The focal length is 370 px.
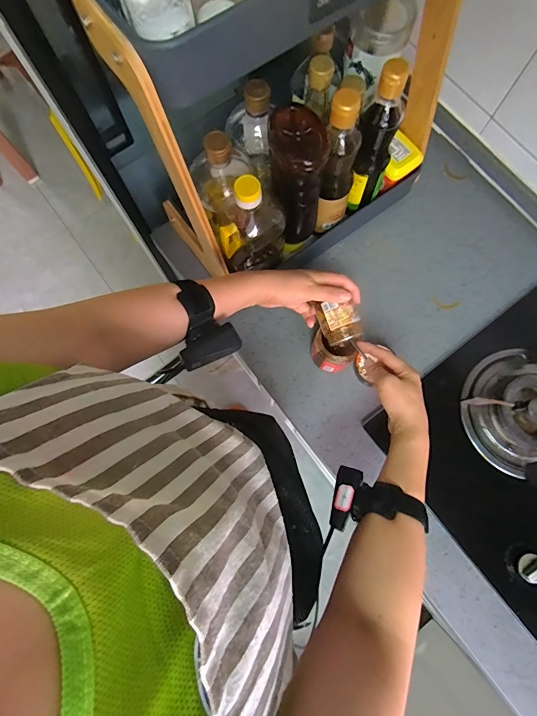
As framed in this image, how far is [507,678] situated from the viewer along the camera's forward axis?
0.524 metres

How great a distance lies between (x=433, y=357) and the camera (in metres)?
0.629

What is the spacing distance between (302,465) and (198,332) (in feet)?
3.103

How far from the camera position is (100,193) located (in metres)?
1.430

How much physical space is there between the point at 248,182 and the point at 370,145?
22.4 centimetres

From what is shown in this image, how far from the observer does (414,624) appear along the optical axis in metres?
0.318

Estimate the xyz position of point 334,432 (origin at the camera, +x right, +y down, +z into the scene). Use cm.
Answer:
(10.6, 12.1, 60.4)

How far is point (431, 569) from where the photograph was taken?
1.838ft

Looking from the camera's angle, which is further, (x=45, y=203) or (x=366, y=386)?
(x=45, y=203)

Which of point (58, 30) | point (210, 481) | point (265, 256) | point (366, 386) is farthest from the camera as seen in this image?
point (366, 386)

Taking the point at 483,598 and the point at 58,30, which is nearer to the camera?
the point at 58,30

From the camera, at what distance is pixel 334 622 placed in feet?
1.053

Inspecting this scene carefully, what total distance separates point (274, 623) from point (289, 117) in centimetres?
51.1

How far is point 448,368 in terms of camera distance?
61.9 centimetres

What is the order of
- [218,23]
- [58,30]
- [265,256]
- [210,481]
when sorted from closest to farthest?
[210,481] → [218,23] → [58,30] → [265,256]

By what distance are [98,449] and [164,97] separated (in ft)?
1.069

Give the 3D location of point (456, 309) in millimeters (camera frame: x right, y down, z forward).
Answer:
(328, -85, 652)

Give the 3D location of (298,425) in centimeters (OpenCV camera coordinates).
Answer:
(4.9, 10.9, 60.6)

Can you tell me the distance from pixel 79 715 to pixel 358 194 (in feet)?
2.142

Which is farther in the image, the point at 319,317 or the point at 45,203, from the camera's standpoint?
the point at 45,203

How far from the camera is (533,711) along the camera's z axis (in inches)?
20.24

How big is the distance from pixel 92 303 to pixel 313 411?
38.0 cm

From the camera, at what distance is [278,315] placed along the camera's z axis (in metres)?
0.647
